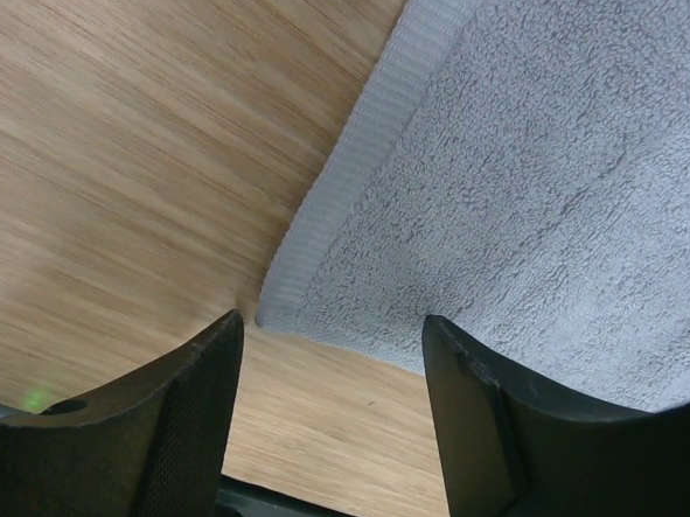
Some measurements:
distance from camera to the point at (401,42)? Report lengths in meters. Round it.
approximately 0.11 m
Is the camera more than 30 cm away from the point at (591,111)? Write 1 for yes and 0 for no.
0
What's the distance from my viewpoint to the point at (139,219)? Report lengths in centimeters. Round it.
approximately 13 cm
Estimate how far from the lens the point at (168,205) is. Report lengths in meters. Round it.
approximately 0.13 m
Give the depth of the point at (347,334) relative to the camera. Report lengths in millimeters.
approximately 157 mm
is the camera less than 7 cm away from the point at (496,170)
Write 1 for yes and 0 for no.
0
